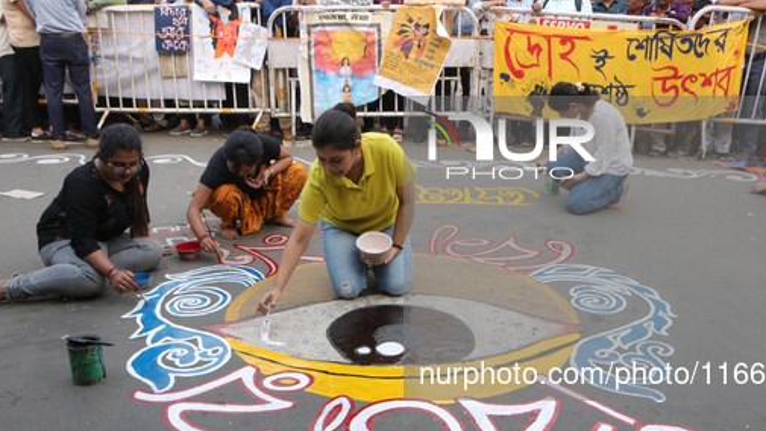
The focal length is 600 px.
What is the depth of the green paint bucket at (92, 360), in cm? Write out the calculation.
Edge pixels: (89, 334), (89, 385)
Real span ~ 22.5 cm
Apparent span = 385 - 334 = 51 px
Distance = focal length * real span / apparent span = 600 * 22.5 / 51 = 264.7 cm
